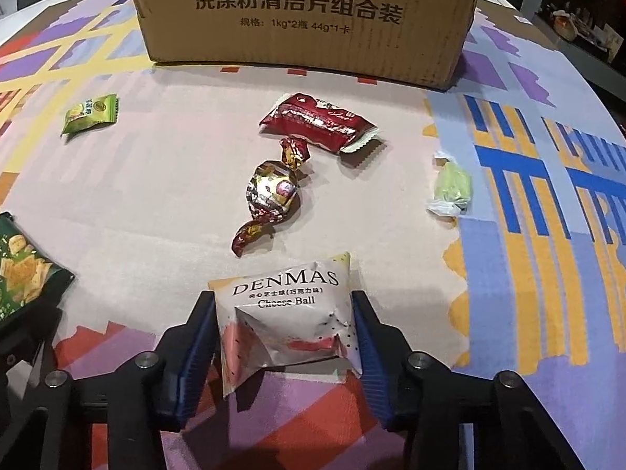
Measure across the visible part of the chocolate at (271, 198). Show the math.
Actual span ≈ 2.1 cm
Endpoints: (246, 190), (292, 205)
Apparent span = √((292 - 246)² + (205 - 190)²) = 48 px
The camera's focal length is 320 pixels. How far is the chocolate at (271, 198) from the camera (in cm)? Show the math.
Distance = focal length · actual span / apparent span = 320 · 2.1 / 48 = 14.0 cm
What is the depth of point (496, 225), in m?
0.14
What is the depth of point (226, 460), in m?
0.09
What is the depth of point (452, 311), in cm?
12.2
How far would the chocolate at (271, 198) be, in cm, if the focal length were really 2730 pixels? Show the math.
Distance = focal length · actual span / apparent span = 2730 · 2.1 / 48 = 119.4 cm
